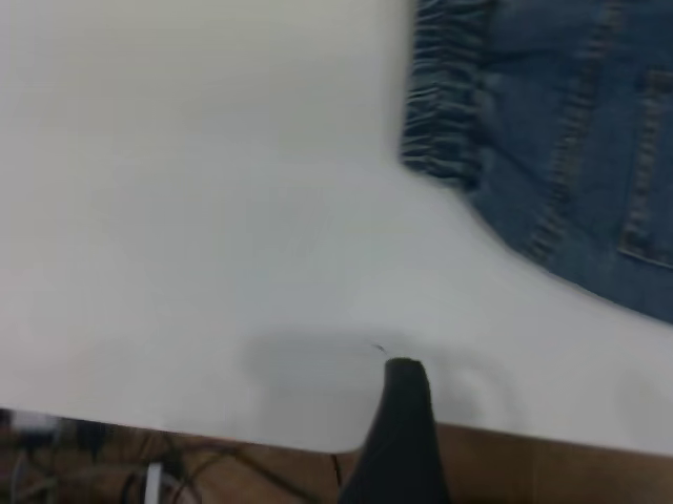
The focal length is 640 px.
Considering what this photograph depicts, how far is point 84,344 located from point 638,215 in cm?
30.5

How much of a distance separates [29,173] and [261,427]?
0.193 meters

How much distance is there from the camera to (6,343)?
0.349m

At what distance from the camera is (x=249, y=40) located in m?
0.379

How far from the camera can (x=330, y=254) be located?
0.363 m

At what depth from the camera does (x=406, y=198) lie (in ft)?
1.216

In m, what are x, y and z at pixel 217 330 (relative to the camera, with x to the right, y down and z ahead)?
(-0.069, 0.039, 0.354)

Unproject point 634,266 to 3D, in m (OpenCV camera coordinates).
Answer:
(0.156, 0.004, 0.349)

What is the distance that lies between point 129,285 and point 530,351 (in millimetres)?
224

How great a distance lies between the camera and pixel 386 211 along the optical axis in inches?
14.52

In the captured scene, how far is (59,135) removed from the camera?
37.0 cm

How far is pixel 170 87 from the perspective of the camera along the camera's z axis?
0.374 meters

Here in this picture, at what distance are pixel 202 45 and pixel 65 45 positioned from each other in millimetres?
78

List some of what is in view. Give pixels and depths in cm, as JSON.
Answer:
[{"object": "waistband", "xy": [442, 96], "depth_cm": 33.0}]

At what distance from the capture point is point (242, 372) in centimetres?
35.0
